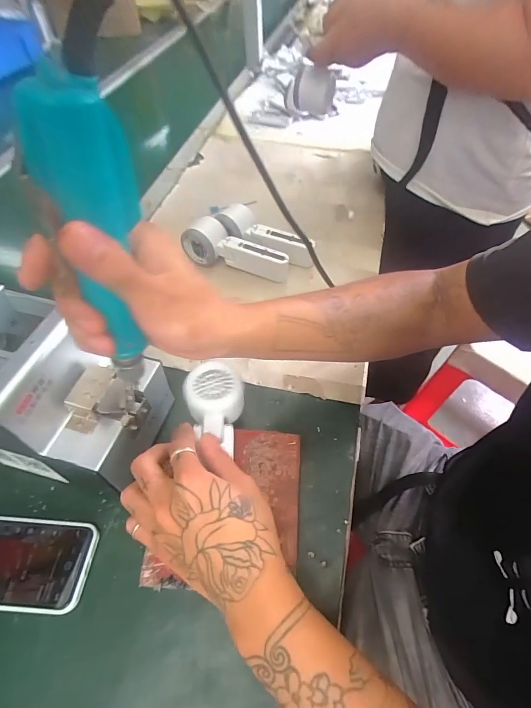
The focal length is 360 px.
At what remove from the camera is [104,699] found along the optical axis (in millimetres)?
281

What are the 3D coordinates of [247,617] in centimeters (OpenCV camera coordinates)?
(-1.1, 17.4, 22.8)

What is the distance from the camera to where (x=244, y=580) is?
235mm

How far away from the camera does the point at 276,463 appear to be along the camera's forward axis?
351 millimetres

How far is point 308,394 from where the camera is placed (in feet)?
1.46

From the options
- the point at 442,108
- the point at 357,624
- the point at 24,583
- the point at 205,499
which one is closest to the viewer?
the point at 205,499

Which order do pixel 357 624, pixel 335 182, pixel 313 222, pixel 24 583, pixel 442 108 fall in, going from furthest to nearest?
1. pixel 335 182
2. pixel 313 222
3. pixel 442 108
4. pixel 357 624
5. pixel 24 583

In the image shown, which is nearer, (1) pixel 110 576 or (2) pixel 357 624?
(1) pixel 110 576

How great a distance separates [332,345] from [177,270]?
15.7 centimetres

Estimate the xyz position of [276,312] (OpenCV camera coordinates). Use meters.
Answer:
(0.010, -0.034, 0.306)

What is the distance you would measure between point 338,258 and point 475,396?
964mm

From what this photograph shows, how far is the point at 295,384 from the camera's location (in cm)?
45.1

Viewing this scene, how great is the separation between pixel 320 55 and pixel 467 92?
0.21m

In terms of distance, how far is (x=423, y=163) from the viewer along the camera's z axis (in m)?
0.58

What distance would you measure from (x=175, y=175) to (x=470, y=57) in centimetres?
52.6

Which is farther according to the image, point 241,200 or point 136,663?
point 241,200

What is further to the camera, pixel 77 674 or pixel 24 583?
pixel 24 583

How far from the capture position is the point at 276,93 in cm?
99.7

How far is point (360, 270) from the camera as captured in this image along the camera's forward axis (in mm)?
594

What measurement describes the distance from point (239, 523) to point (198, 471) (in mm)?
51

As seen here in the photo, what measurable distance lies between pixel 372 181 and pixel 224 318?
62.5cm

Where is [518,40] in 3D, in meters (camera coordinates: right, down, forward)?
(0.307, -0.376, 0.449)

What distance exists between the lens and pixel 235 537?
24.6 centimetres
